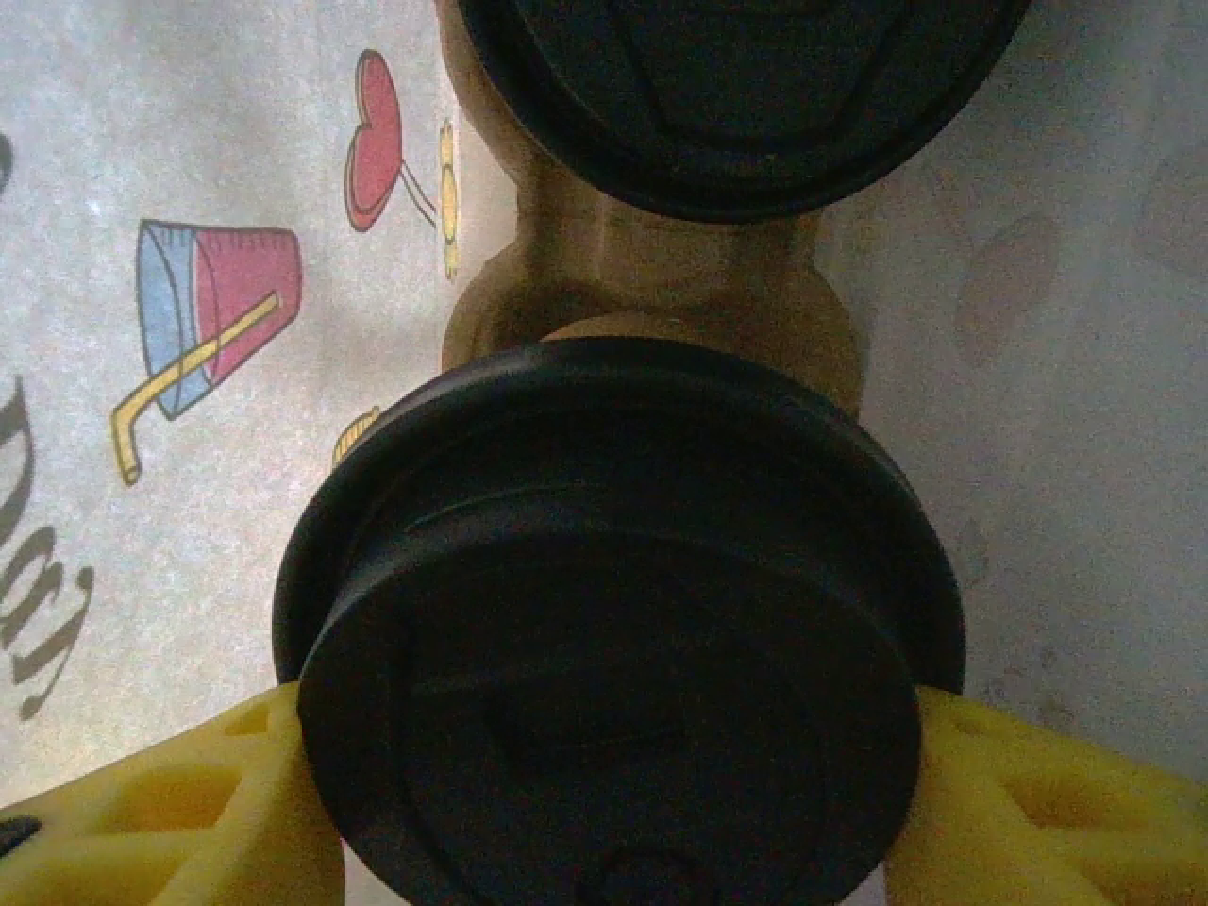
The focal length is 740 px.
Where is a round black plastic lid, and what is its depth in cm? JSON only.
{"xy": [618, 604], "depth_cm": 7.0}
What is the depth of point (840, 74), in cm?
10.1
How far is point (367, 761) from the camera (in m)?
0.073
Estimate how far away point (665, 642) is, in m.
0.072
